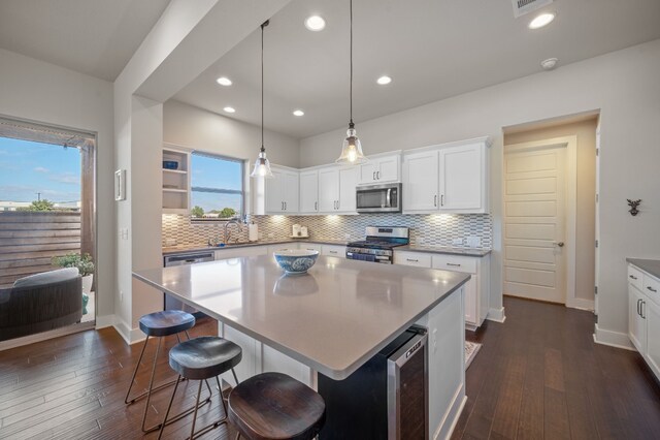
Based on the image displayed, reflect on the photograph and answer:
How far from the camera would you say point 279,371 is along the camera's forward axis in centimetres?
155

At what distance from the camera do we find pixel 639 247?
2701 mm

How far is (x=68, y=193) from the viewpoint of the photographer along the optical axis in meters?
3.26

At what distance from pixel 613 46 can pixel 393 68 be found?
2.14 m

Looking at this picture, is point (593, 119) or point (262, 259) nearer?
point (262, 259)

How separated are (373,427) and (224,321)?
2.65 feet

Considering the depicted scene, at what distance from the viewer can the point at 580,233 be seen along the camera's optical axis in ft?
13.2

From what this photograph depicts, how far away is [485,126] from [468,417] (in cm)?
328

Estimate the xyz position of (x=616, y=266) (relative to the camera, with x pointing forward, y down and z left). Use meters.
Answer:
(2.82, 0.48, -2.93)

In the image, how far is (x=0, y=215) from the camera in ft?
9.26

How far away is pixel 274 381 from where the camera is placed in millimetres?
1185

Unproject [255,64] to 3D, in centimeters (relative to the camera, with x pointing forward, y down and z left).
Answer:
(301, -170, 82)

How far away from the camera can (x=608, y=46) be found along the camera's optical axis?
2748 mm

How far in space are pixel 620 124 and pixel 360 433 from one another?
3.76m

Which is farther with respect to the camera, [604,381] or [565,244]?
[565,244]

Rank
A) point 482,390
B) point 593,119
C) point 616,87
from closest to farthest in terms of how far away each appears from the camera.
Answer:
point 482,390 < point 616,87 < point 593,119

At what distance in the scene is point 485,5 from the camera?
218cm

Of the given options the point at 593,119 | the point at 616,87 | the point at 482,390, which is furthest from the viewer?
the point at 593,119

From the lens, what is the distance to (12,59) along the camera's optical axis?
2793 mm

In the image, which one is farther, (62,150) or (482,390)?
(62,150)

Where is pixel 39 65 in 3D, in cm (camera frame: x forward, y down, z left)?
(294, -165, 310)

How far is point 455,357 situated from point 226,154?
4202mm

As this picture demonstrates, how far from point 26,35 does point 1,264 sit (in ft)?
7.42
